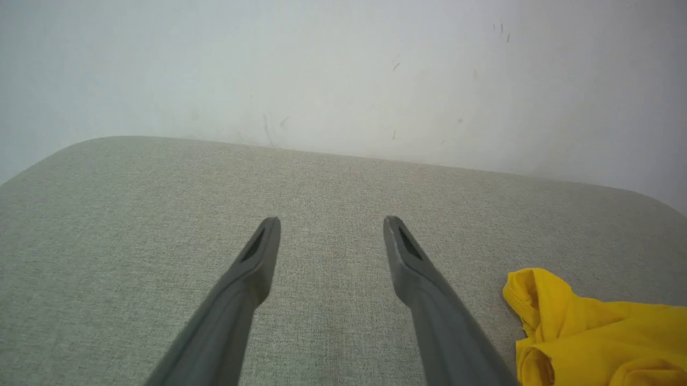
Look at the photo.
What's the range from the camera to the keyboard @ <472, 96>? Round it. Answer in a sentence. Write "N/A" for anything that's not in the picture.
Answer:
N/A
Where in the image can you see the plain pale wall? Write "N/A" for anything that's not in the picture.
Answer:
<343, 65>
